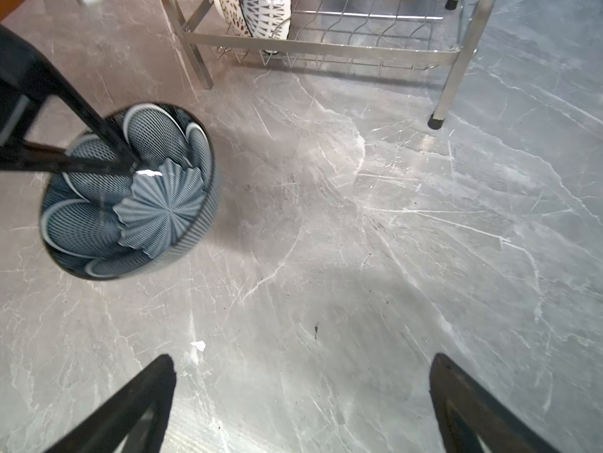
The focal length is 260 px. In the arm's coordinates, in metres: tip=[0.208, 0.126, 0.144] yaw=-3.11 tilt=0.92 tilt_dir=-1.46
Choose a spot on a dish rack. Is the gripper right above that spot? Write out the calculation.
Dish rack: at (381, 34)
Spot straight below the gripper: (318, 361)
Gap right in the picture: about 0.101 m
Gap up in the picture: about 0.402 m
Picture right, in the arm's axes = (cos(yaw), sin(yaw)) = (cos(-3.11), sin(-3.11)) = (-1.000, -0.032)
Picture up, in the arm's axes = (-sin(yaw), cos(yaw)) = (0.032, -1.000)
Move = gap right * picture right + gap up * picture up = 0.101 * (-1.000, -0.032) + 0.402 * (0.032, -1.000) = (-0.088, -0.405) m
Target = tip + move = (0.208, 0.126) + (-0.088, -0.405) = (0.120, -0.279) m
Distance to move = sqrt((-0.088)^2 + (-0.405)^2) = 0.414 m
Lined up (within 0.02 m)? 0.414 >= 0.02, so no
